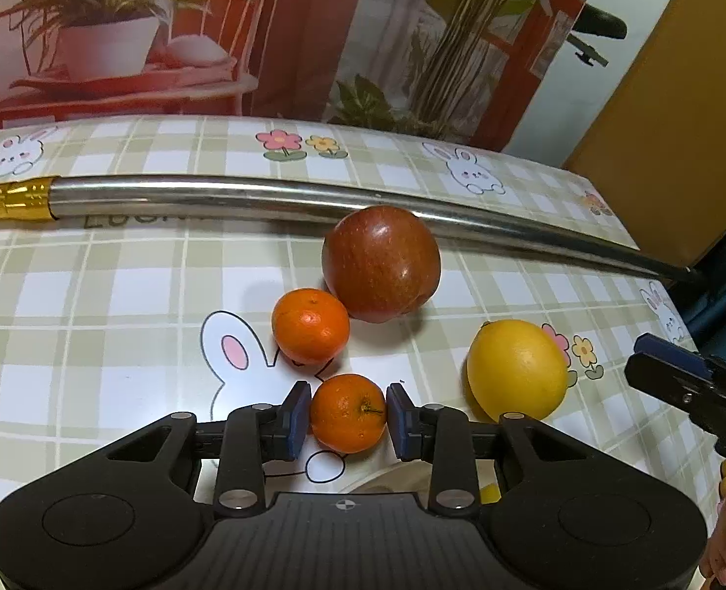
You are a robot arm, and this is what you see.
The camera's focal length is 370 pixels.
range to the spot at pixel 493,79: 52cm
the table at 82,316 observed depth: 15cm
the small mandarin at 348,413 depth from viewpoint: 14cm
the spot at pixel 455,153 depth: 39cm
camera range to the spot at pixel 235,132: 29cm
